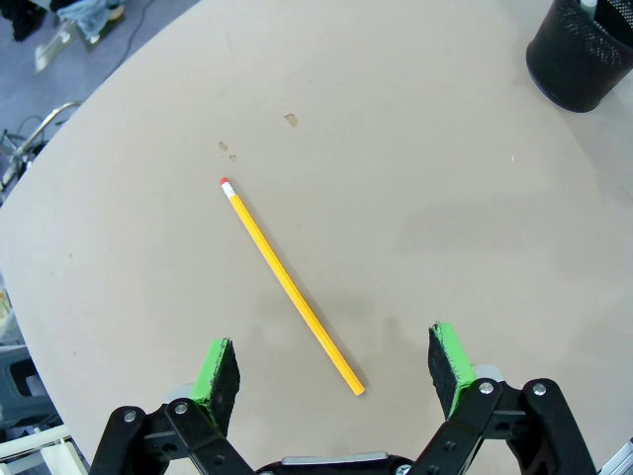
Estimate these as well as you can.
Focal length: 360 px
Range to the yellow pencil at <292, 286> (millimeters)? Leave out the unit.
246
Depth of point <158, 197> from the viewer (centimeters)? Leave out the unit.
27.6
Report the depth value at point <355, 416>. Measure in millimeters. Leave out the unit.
235
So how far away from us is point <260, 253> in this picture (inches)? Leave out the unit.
10.1
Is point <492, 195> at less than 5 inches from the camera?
no
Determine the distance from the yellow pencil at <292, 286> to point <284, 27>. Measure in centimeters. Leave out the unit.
22.2
